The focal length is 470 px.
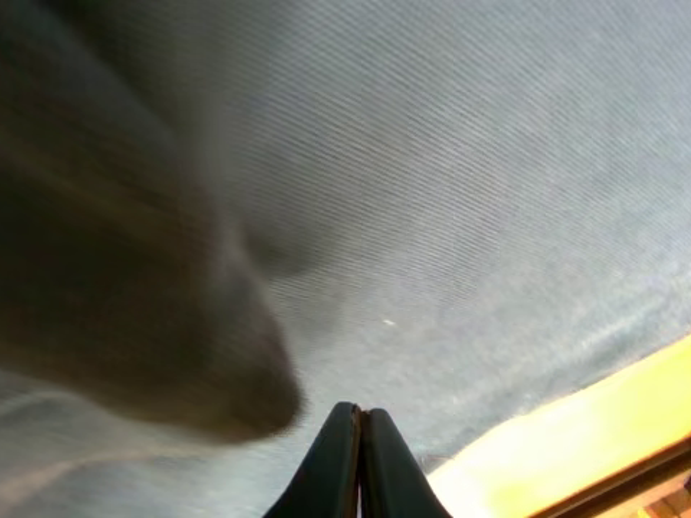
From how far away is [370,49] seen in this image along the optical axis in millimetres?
76

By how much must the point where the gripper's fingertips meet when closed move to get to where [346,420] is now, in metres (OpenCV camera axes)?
(-0.002, -0.005, -0.013)

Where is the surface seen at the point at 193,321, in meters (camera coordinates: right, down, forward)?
(-0.032, 0.013, 0.101)

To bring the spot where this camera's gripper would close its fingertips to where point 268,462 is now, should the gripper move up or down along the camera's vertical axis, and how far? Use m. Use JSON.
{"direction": "down", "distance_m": 0.034}

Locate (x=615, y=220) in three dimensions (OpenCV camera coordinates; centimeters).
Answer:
(7.7, -1.1, 13.0)

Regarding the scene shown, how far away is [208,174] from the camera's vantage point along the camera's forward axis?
0.082 metres

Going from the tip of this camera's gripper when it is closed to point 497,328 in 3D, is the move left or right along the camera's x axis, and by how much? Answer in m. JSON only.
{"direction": "right", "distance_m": 0.046}

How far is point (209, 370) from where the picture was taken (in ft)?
0.368

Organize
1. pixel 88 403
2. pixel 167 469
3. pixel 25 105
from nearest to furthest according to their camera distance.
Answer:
pixel 25 105
pixel 88 403
pixel 167 469

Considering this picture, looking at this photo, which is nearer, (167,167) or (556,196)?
(167,167)

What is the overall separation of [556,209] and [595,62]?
3.8 cm

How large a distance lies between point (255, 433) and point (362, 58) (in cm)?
11.3

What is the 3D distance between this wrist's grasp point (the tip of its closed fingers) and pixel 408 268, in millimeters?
40

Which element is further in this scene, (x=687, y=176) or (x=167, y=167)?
(x=687, y=176)

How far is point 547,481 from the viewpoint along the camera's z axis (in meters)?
0.297

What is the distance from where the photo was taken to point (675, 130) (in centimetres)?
11.3

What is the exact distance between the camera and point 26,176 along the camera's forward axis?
0.071m

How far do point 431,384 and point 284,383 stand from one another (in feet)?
0.183

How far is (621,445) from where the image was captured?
0.300 m

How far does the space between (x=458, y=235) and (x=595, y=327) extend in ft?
0.306

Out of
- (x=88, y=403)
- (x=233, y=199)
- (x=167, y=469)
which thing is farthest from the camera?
(x=167, y=469)

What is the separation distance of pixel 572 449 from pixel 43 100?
29.9 cm

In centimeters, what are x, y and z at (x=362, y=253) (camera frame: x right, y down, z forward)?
(0.4, -0.1, 10.7)

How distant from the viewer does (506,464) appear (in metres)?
0.244

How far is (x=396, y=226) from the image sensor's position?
0.105 metres

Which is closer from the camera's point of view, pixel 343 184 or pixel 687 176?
pixel 343 184

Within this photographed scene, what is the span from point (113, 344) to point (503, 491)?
0.856ft
